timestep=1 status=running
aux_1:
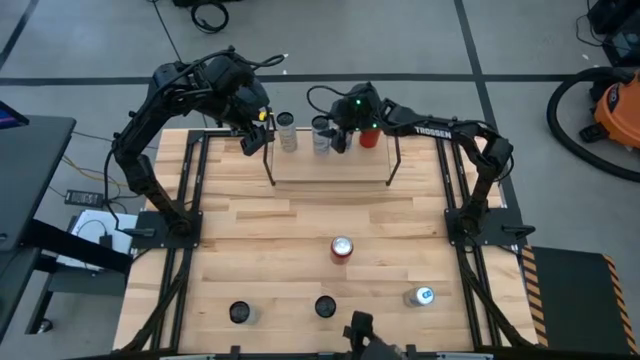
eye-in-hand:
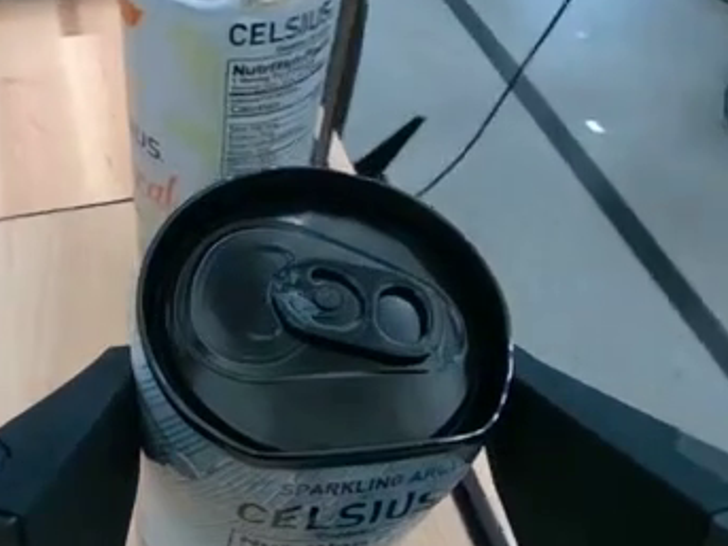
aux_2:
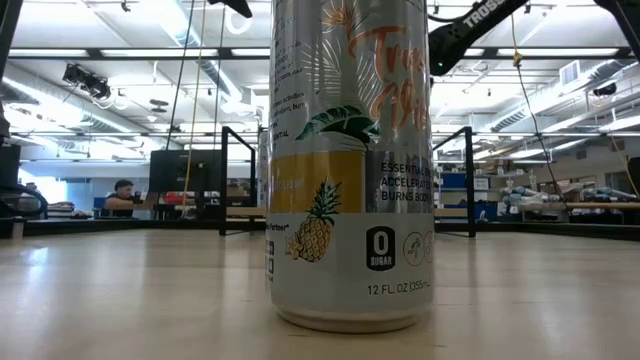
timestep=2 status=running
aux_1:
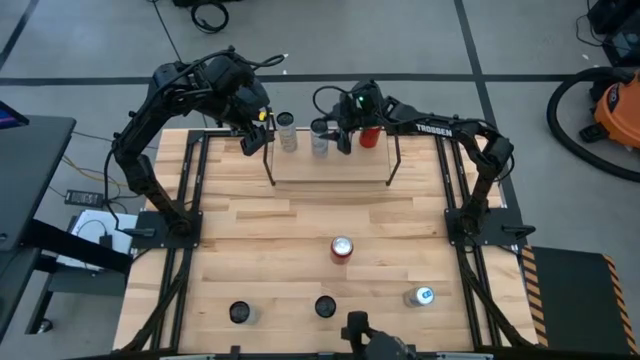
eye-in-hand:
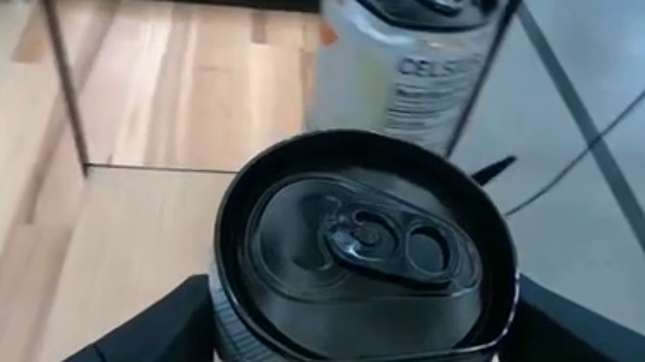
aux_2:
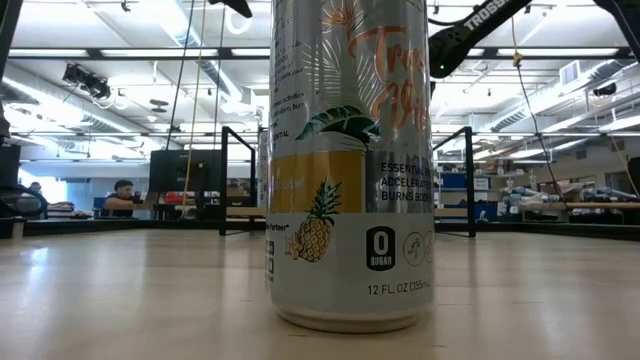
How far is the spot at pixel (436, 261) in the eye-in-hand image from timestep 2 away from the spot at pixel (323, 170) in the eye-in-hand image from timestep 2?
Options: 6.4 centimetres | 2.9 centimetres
2.9 centimetres
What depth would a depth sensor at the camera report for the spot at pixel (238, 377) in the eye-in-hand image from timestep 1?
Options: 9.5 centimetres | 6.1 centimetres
9.5 centimetres
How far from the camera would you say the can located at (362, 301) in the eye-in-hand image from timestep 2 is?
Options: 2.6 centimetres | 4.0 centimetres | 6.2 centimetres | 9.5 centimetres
9.5 centimetres
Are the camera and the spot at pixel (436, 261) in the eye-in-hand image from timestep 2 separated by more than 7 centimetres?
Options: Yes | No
Yes
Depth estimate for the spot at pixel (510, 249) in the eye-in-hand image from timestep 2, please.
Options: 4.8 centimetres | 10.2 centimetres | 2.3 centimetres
10.2 centimetres
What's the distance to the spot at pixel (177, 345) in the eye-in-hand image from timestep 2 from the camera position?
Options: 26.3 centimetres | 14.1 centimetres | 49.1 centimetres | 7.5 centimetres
7.5 centimetres
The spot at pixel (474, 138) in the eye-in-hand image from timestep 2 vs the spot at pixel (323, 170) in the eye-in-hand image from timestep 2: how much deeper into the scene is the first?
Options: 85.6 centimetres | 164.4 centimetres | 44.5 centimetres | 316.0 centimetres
164.4 centimetres
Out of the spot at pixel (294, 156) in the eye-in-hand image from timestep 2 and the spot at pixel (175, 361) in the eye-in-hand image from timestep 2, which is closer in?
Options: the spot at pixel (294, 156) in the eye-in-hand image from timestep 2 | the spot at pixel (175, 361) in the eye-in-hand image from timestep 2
the spot at pixel (175, 361) in the eye-in-hand image from timestep 2
